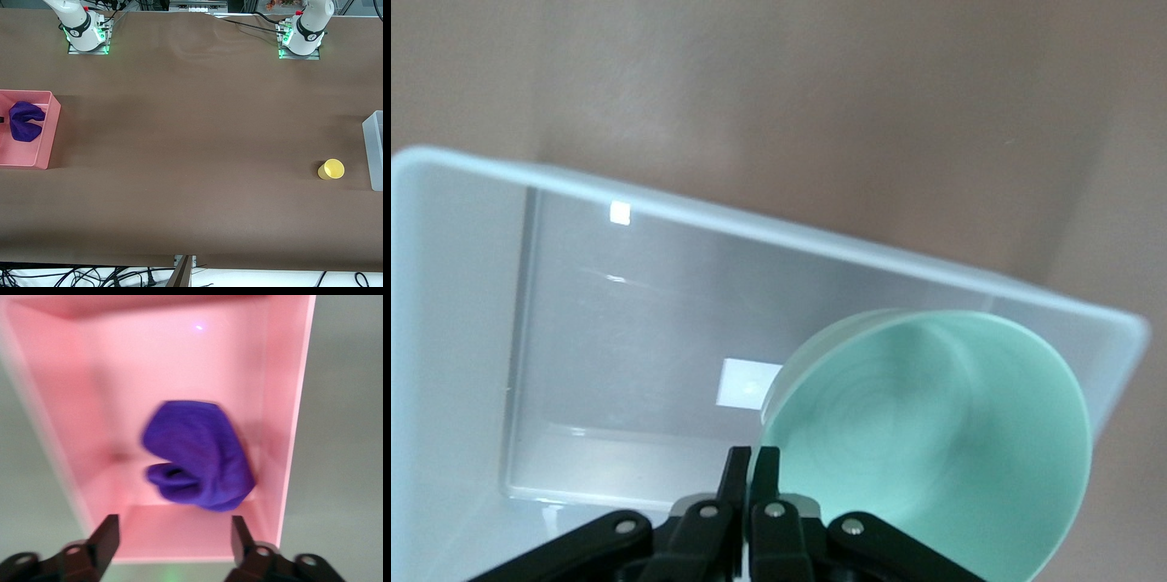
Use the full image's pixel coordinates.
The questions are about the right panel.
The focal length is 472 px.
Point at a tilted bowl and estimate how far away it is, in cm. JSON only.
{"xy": [935, 436], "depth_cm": 19.9}
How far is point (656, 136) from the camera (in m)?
0.26
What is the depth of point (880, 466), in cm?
19.7
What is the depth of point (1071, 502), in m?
0.17
